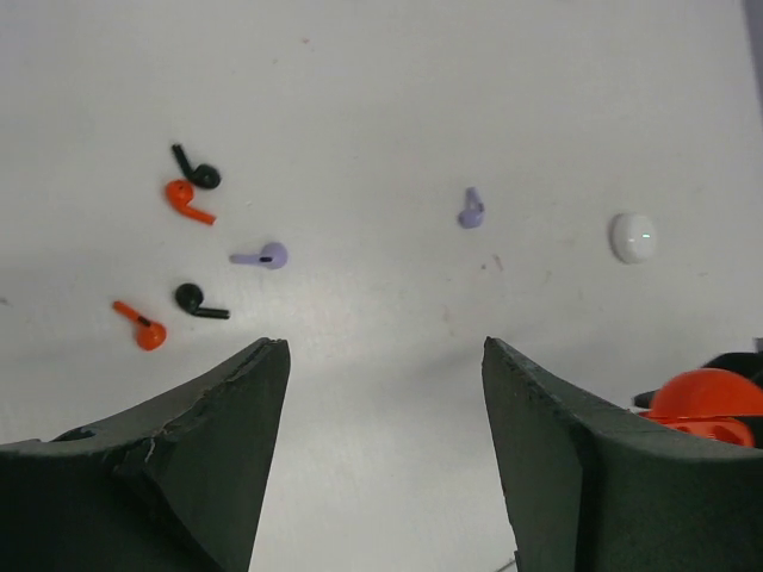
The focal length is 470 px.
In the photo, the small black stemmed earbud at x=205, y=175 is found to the left of the gripper.
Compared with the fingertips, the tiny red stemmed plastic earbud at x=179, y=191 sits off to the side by 116 mm left.
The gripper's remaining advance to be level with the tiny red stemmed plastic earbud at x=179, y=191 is 128 mm.
